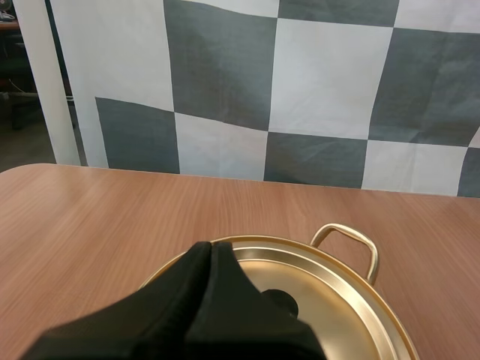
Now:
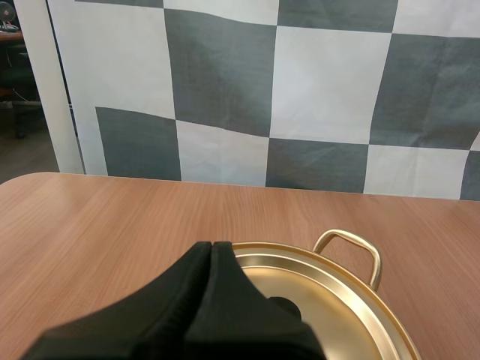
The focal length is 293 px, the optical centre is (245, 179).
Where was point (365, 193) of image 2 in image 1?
[363, 188]
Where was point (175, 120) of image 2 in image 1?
[173, 112]
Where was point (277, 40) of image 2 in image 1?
[278, 33]
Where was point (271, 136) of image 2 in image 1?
[270, 129]
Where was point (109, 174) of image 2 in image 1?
[109, 166]
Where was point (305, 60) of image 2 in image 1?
[305, 53]
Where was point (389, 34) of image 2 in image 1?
[391, 29]
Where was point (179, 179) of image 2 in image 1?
[177, 172]
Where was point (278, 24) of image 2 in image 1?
[279, 16]
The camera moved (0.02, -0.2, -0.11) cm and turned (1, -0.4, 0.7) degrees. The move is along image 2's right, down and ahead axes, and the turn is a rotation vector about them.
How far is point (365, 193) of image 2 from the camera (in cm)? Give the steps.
In image 1: (363, 188)
Lens distortion: small
With the camera's turn undone = (363, 188) rotated by (-1, 0.4, -0.7) degrees = (366, 192)
Shift in x = 366 - 365 = 1 px, too small to triangulate
Depth ≈ 46.4 cm
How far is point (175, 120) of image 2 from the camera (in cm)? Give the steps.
In image 1: (173, 112)
Lens distortion: small
With the camera's turn undone = (173, 112) rotated by (-1, 0.4, -0.7) degrees = (175, 118)
Shift in y = 118 - 120 = -2 px, too small to triangulate
Depth ≈ 46.9 cm
